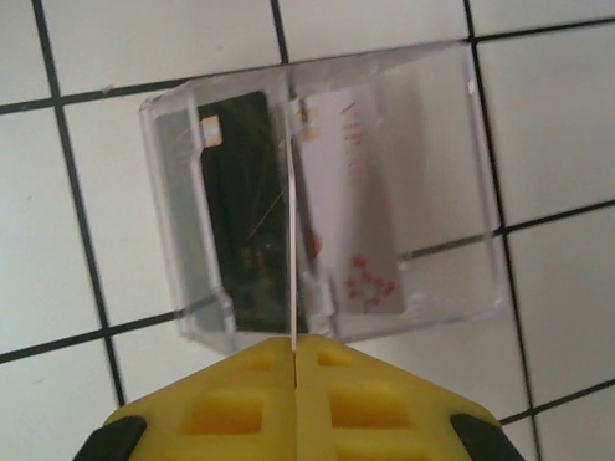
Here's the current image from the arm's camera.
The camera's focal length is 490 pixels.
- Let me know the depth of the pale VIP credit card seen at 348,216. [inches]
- 7.2 in
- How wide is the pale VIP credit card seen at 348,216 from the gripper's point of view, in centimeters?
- 3.0 cm
